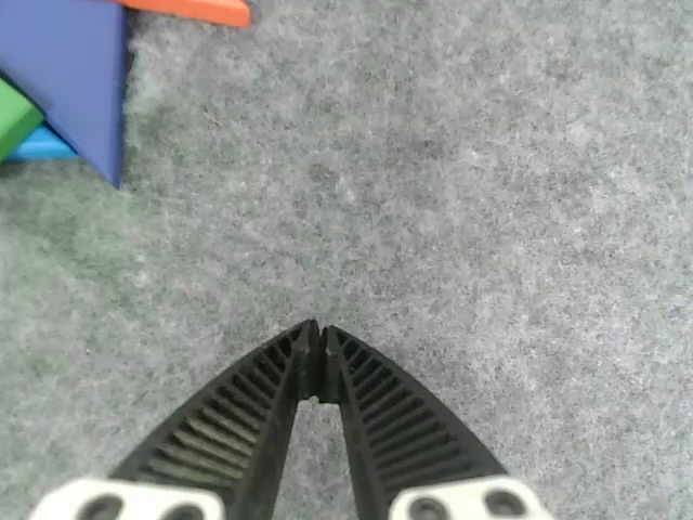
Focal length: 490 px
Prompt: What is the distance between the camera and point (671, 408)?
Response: Its depth is about 160 millimeters.

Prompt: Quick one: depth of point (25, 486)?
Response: About 118 millimeters.

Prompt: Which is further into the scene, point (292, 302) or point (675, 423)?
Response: Looks like point (675, 423).

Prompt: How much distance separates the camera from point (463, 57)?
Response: I'd estimate 153 millimeters.

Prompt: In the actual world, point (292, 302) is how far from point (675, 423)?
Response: Close to 130 millimeters.

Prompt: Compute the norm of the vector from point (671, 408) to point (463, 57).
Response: About 131 millimeters.

